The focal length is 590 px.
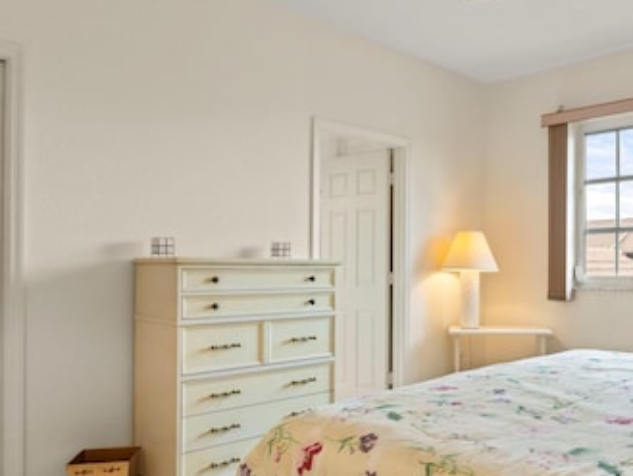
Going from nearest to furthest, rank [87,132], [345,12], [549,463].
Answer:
[549,463], [87,132], [345,12]

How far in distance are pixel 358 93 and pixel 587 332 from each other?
2185 mm

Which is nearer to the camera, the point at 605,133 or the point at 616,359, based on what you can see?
the point at 616,359

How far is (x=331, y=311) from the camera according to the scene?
3077 mm

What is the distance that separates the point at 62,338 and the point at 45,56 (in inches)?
46.7

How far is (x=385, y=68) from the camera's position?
13.2ft

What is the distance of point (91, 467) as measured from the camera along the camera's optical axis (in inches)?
103

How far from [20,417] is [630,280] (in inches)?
134

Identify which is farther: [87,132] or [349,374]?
[349,374]

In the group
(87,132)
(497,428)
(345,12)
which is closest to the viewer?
(497,428)

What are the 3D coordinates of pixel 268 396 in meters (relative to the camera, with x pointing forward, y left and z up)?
(2.82, 0.21, -0.74)

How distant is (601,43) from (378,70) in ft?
4.75

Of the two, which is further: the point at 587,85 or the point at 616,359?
the point at 587,85

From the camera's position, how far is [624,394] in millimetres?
1731

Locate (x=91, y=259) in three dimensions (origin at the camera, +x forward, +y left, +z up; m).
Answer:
(2.88, 0.97, -0.11)

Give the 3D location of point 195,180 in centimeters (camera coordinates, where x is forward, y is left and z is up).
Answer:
(319, 58, 28)

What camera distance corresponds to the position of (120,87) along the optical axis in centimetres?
299

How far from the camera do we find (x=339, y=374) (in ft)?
14.2

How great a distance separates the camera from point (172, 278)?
2.63 meters

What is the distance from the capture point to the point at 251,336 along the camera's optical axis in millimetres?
2792

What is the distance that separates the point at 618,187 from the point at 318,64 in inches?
83.5

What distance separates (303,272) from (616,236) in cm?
223

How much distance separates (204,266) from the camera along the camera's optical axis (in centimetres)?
266
